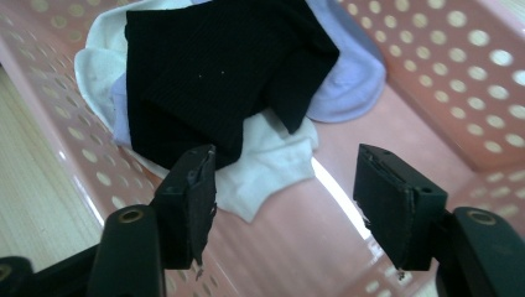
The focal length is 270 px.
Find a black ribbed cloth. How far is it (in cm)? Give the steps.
Pixel: (230, 58)
Edge pixels: (128, 86), (322, 81)
Apparent size = √((322 − 128)² + (86 − 81)²) = 194 px
True size ≈ 13.5 cm
Depth = focal length × true size ÷ apparent size = 270 × 13.5 ÷ 194 = 18.8 cm
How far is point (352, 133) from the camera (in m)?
0.200
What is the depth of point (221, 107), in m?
0.174
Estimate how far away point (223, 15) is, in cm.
19.5
